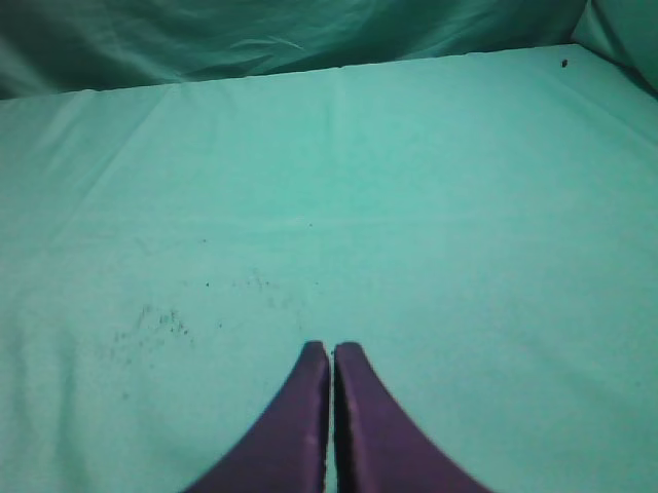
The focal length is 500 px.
**Question:** Find the depth of point x=522, y=36. Give it in meters. Roughly is fine. Just the number.
**Answer:** 0.64

**Question:** If you measured straight from point x=126, y=161 to point x=190, y=313 with a ruler, what would you get in meters? Roughly is fine. Just the number.
**Answer:** 0.25

**Question:** Is point x=344, y=353 farther from the camera than point x=642, y=402?
**Answer:** No

**Question:** In three-dimensional space, how far apart are point x=344, y=353 and point x=44, y=226 in meters? Roughly is fine. Just the number.
**Answer:** 0.40

**Question:** Say how far point x=522, y=36 is from point x=642, y=402. Give it in meters. Roughly is fine. Just the number.
**Answer:** 0.52

**Question:** Determine whether point x=44, y=226 or point x=526, y=449 is closer to the camera.
**Answer:** point x=526, y=449

**Question:** Tell me the distance from the viewpoint to point x=190, y=313. Give it in meters. Roughly is fine. Just the number.
**Answer:** 0.32

**Question:** Let me know the depth of point x=126, y=161. Give it in meters. Roughly is fine. Just the number.
**Answer:** 0.51

